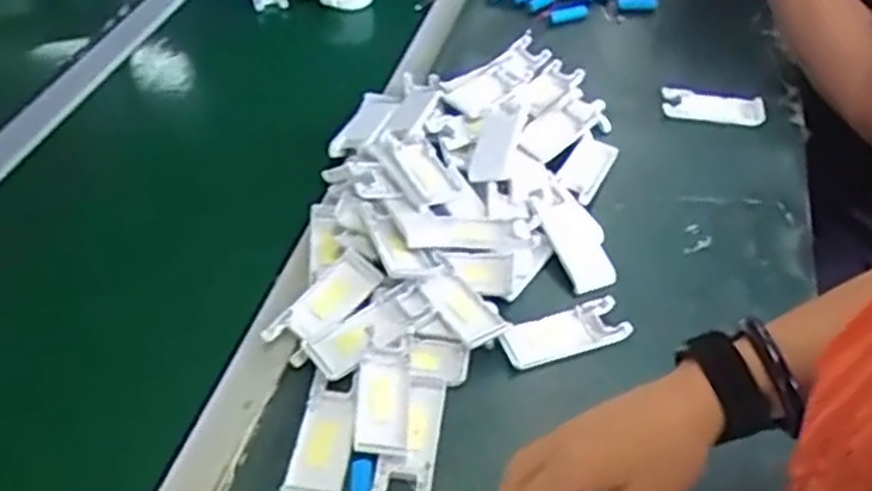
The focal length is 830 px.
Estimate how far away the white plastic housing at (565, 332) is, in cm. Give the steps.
Edge pixels: (509, 360), (628, 321)
Physical size: about 10.1 cm
Size in the image = sqrt((628 - 509)^2 + (360 - 321)^2) = 125 px
Depth = focal length * physical size / size in the image = 830 * 10.1 / 125 = 67.1 cm
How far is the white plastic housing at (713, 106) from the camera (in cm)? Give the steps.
Edge pixels: (662, 101), (766, 113)
Physical size: about 11.3 cm
Size in the image = sqrt((766 - 662)^2 + (113 - 101)^2) = 105 px
Depth = focal length * physical size / size in the image = 830 * 11.3 / 105 = 89.3 cm
